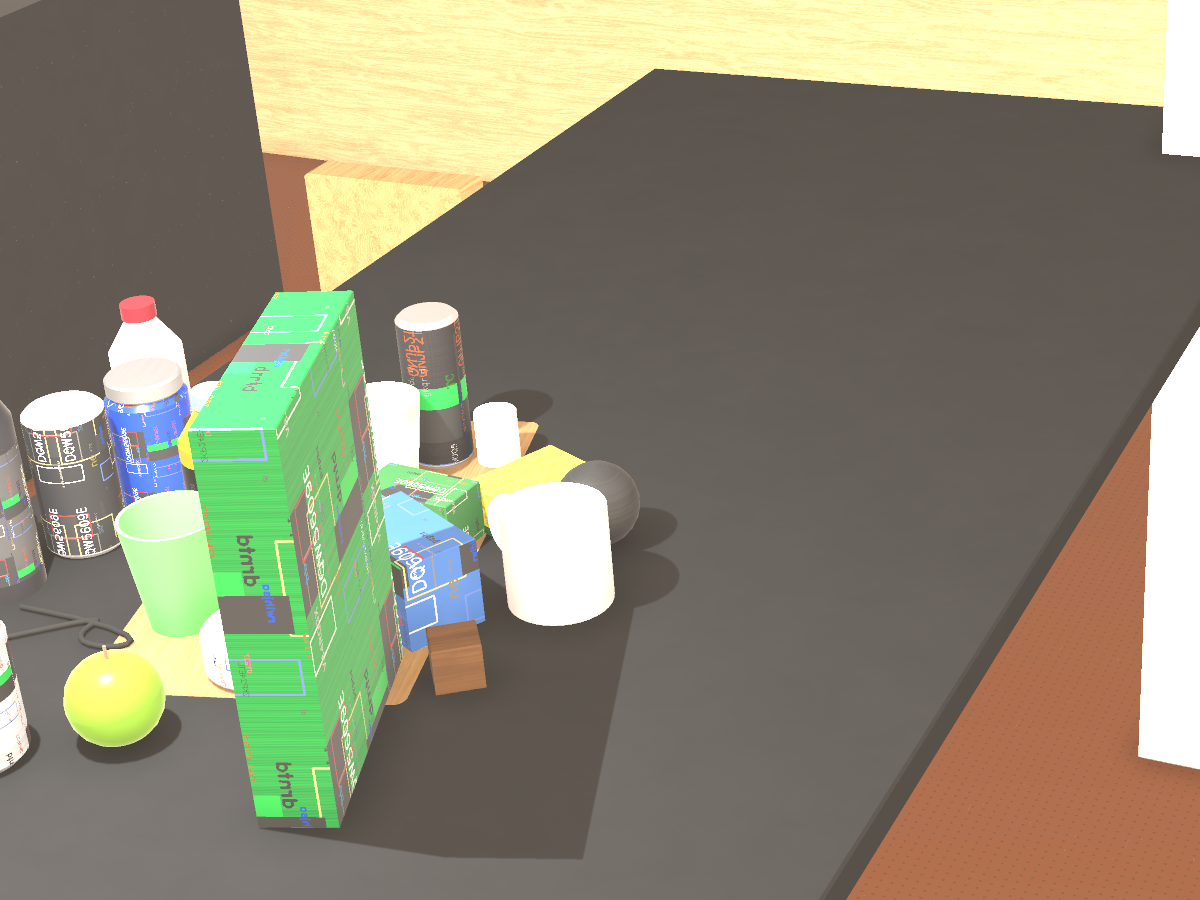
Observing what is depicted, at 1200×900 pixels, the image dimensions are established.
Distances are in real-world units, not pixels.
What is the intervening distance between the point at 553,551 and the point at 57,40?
2.322 metres

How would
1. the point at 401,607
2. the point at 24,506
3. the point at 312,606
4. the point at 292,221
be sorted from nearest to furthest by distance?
the point at 312,606
the point at 401,607
the point at 24,506
the point at 292,221

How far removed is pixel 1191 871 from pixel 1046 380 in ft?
2.933

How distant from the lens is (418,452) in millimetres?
1822

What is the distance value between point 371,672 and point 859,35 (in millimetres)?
2987

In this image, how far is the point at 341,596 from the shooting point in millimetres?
1430

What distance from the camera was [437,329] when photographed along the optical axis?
71.01 inches

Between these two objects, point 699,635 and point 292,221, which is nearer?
point 699,635

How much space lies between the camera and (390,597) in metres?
1.562

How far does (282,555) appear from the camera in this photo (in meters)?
1.327

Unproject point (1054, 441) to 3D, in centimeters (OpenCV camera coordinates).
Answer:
(37.6, -0.7, 182.2)

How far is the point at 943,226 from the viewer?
7.440 feet

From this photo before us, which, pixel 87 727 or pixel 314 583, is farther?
pixel 87 727

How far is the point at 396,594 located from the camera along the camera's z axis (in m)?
1.590

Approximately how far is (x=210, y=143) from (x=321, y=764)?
2785mm

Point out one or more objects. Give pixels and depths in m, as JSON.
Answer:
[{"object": "cup", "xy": [169, 560], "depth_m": 1.608}, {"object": "jar", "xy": [147, 425], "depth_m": 1.772}]

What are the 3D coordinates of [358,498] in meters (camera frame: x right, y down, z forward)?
(-0.162, 0.032, 1.477)

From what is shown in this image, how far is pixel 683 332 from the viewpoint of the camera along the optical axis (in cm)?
207.9
